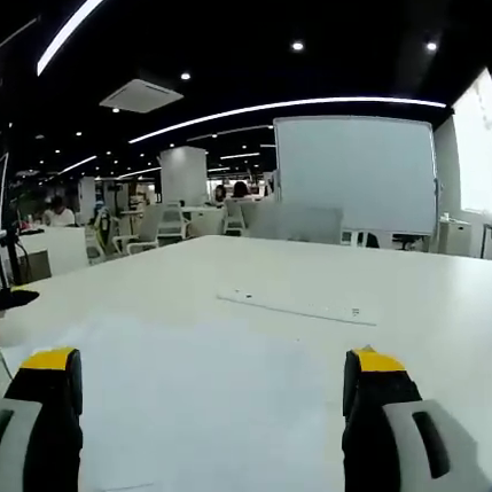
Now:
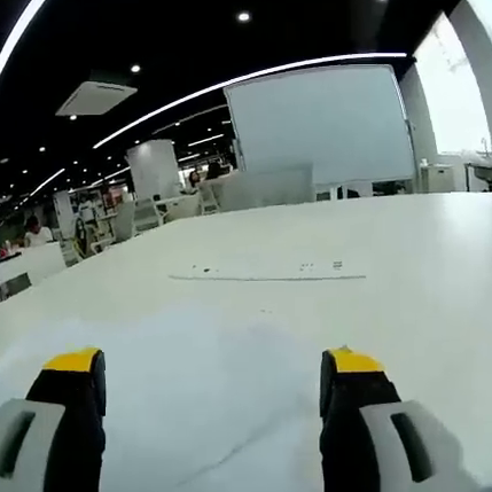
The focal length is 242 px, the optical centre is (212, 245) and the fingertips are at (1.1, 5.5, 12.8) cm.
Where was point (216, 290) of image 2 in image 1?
[249, 315]
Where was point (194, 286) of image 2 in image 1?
[228, 306]
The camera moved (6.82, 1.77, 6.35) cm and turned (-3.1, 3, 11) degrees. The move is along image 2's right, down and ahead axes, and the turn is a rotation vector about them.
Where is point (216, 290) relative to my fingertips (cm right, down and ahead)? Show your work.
Same point in image 1: (249, 315)
Lens distortion: too large to triangulate
Depth by eye ~ 31.2 cm
Right of the camera ~ 0.4 cm
Down from the camera ~ 5.9 cm
From the fingertips = (right, down, depth) - fingertips = (0.4, 5.9, 31.2) - (1.1, 5.5, 12.8) = (-0.7, 0.4, 18.4) cm
Between the fingers? no
